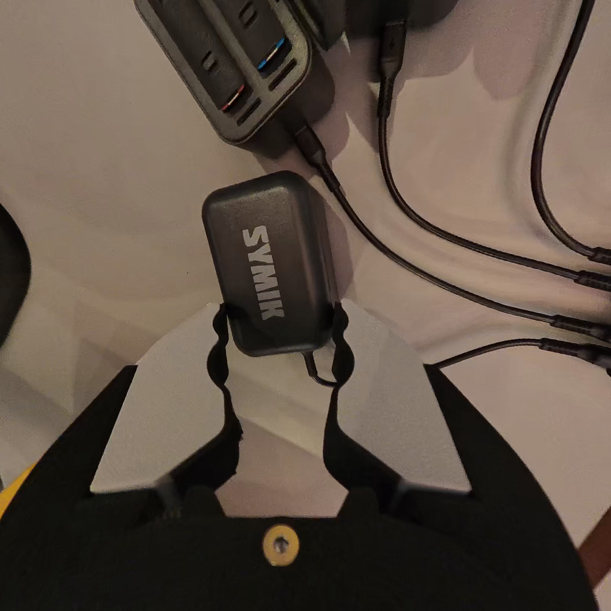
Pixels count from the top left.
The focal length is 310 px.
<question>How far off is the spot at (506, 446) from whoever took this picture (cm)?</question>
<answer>It's about 7.1 cm away.</answer>
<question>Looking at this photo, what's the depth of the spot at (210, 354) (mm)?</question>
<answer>93 mm from the camera.</answer>
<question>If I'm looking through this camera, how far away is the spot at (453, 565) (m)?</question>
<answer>Depth: 0.046 m.</answer>
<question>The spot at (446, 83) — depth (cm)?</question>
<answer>Roughly 15.1 cm.</answer>
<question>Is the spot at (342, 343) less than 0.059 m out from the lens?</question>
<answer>no</answer>
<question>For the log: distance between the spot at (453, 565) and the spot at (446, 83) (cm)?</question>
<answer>Approximately 17.6 cm.</answer>
